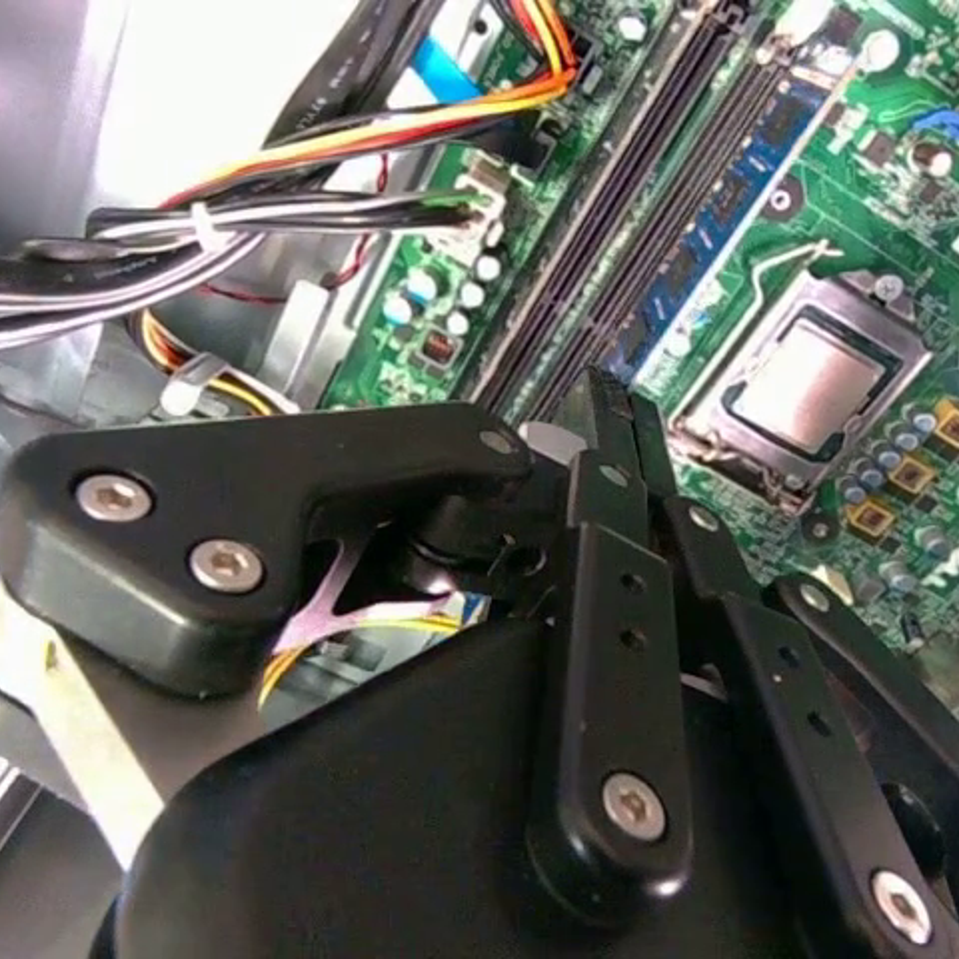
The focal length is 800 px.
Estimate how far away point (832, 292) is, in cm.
20.8
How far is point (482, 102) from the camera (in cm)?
15.5
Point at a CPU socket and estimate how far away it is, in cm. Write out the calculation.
Pixel: (820, 360)
Edges: (723, 472), (873, 298)
Size in pixels = √((873 − 723)² + (472 − 298)²) = 230 px
Actual size ≈ 6.5 cm
Distance = focal length × actual size / size in pixels = 800 × 6.5 / 230 = 22.6 cm
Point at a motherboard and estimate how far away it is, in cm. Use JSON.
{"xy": [882, 260], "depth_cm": 20.9}
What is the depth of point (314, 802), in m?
0.061
